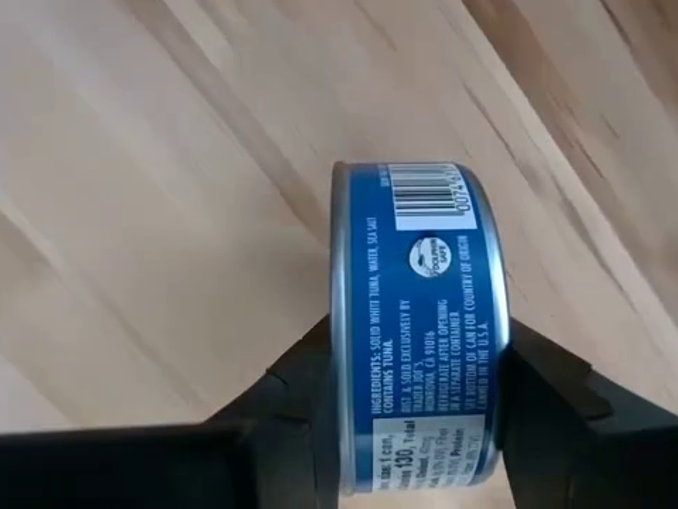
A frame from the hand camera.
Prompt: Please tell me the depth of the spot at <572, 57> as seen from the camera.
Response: around 6.8 in

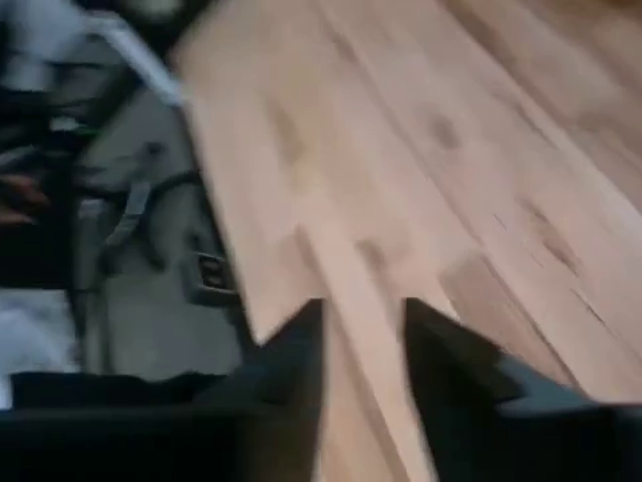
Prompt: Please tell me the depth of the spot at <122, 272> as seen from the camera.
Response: around 82.9 in

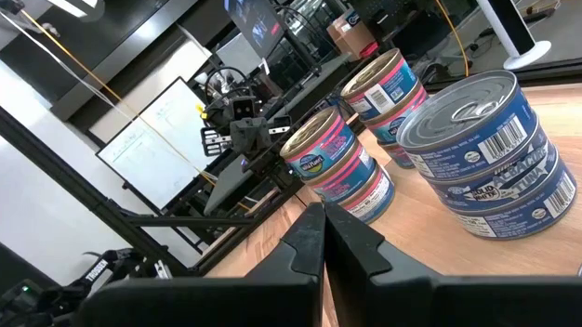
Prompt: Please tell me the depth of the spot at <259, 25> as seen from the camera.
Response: around 48.6 in

